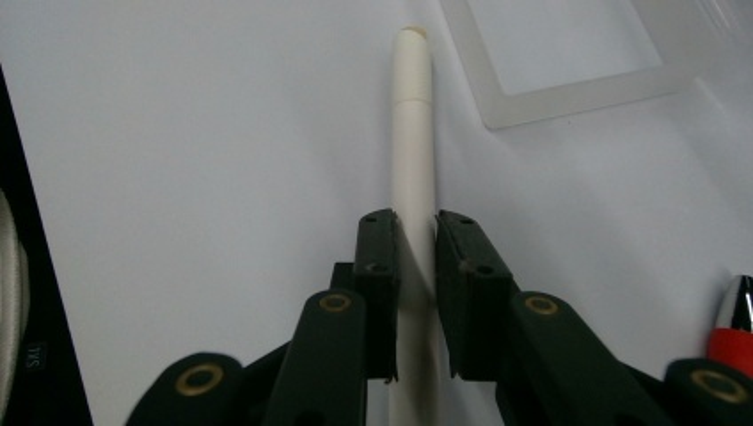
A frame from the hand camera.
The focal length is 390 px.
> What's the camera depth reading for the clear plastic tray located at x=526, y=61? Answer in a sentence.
I'd say 13.4cm.
